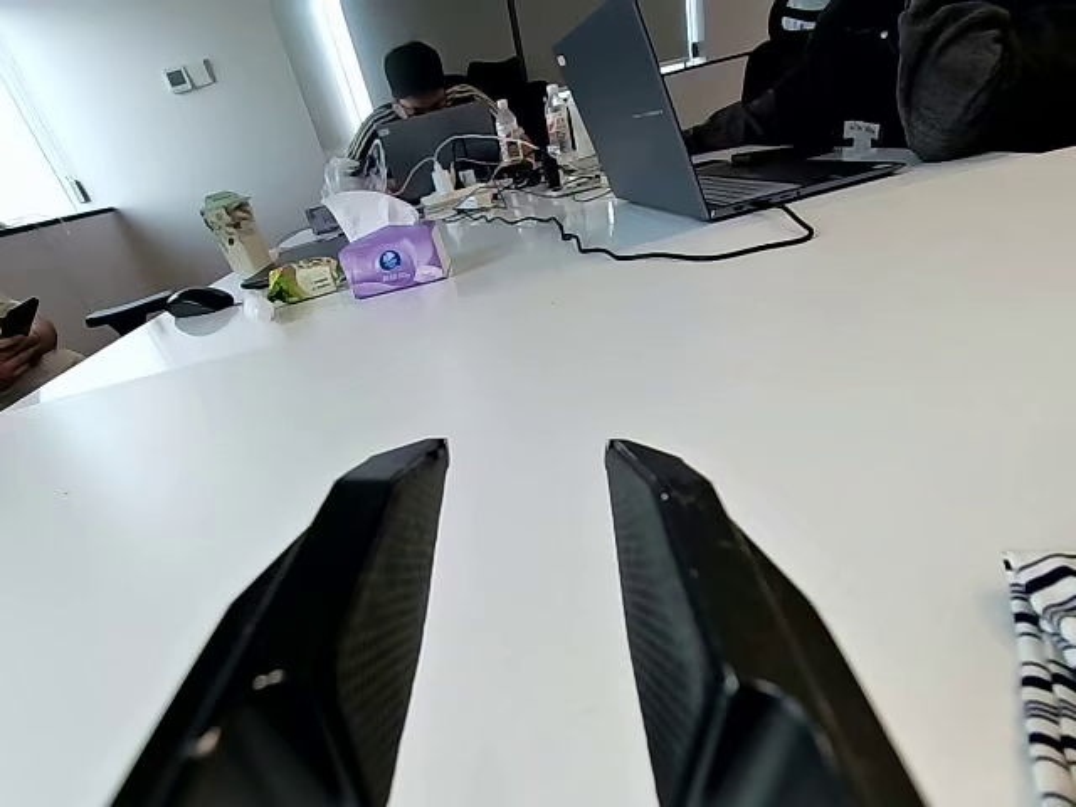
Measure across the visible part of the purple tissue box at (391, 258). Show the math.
Real size ~ 12.7 cm
Edge pixels: (346, 270), (442, 246)
Apparent size = sqrt((442 - 346)**2 + (270 - 246)**2) = 99 px
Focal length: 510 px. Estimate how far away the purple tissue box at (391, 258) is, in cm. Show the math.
Distance = focal length * real size / apparent size = 510 * 12.7 / 99 = 65.4 cm
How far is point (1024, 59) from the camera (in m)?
0.555
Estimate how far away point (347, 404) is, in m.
0.385
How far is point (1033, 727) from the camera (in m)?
0.120
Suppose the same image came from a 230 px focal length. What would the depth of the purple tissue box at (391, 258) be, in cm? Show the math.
Distance = focal length * real size / apparent size = 230 * 12.7 / 99 = 29.5 cm
